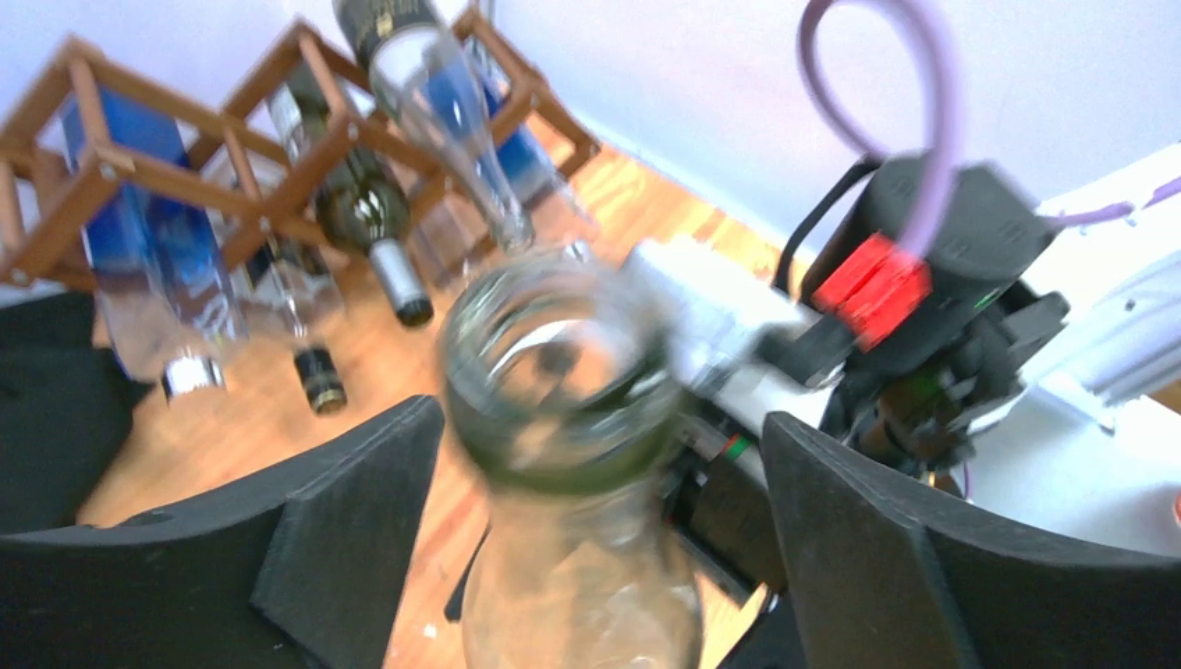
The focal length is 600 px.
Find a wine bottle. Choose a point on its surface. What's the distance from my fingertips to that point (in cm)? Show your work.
Where the fingertips would meet: pixel (598, 415), depth ~ 14.9 cm
Wine bottle: pixel (407, 49), depth ~ 46.9 cm
Forward = object depth - fingertip depth = 46.9 - 14.9 = 32.0 cm
Right of the fingertips ~ -15.2 cm
Down from the fingertips ~ -24.7 cm
Straight-line distance = sqrt(forward**2 + right**2 + down**2) = sqrt(32.0**2 + (-15.2)**2 + (-24.7)**2) = 43.2 cm
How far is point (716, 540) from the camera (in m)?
0.220
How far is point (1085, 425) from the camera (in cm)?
74.7
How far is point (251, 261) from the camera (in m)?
0.506
